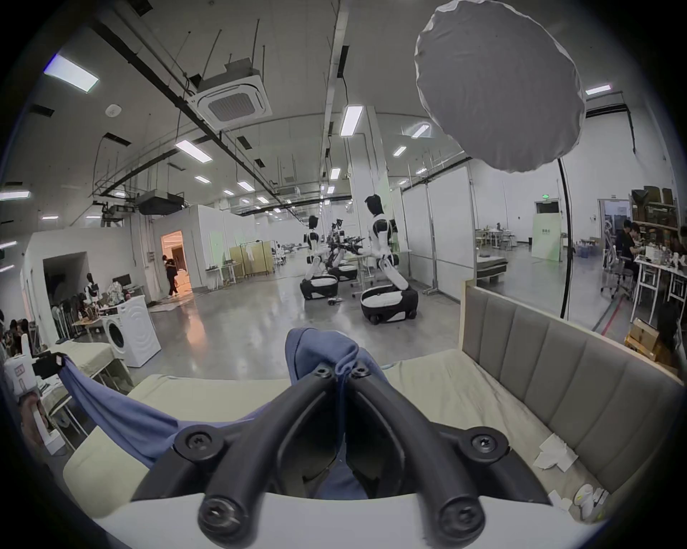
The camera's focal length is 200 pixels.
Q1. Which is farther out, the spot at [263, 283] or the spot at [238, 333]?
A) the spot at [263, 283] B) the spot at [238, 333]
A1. A)

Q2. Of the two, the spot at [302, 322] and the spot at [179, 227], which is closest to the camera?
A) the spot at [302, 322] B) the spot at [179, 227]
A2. A)

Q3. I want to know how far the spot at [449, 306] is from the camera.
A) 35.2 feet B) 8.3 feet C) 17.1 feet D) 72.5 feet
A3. B)

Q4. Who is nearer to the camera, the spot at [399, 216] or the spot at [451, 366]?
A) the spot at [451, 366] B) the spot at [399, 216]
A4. A)

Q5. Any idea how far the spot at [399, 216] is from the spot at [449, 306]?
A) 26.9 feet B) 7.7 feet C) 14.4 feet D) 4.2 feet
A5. B)

